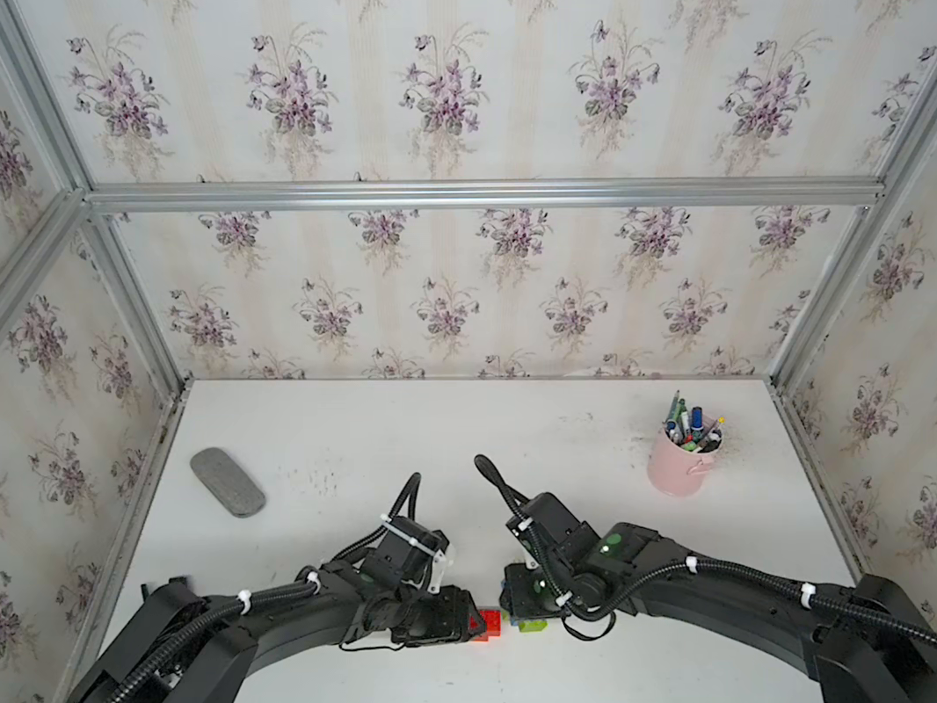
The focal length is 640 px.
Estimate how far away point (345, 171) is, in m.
0.965
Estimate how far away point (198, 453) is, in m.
1.079
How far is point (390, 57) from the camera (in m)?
0.850
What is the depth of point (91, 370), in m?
1.007
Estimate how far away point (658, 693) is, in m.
0.863
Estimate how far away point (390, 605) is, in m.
0.684
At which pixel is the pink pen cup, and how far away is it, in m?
(681, 452), 0.979 m
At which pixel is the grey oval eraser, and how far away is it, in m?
(223, 476), 1.040 m
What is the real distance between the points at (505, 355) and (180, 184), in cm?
61.3
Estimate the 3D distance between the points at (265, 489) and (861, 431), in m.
0.986
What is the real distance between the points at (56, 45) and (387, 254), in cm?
50.3
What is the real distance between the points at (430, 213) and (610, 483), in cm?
52.9
